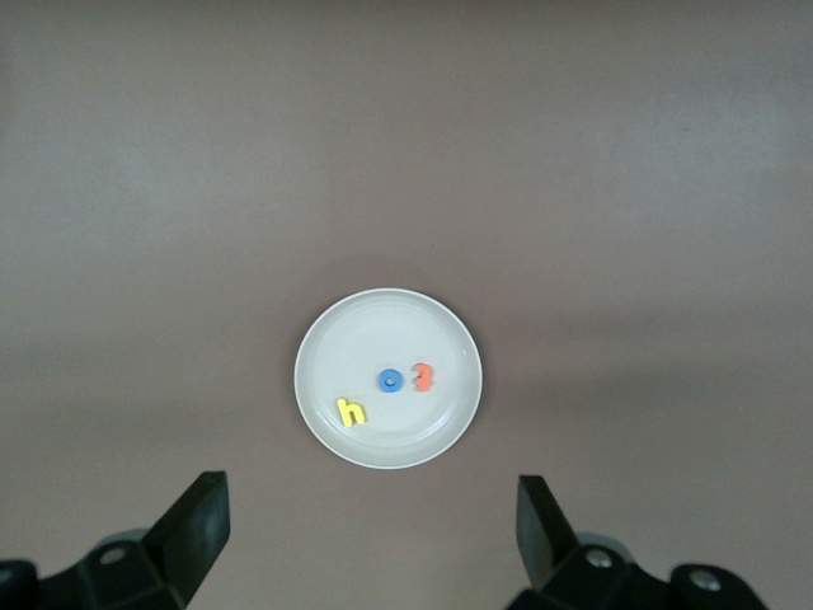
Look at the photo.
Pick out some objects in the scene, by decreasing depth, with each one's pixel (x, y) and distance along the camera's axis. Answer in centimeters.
- blue letter o: [390, 380]; 54.1 cm
- orange number 3: [423, 380]; 53.9 cm
- white plate: [385, 378]; 53.8 cm

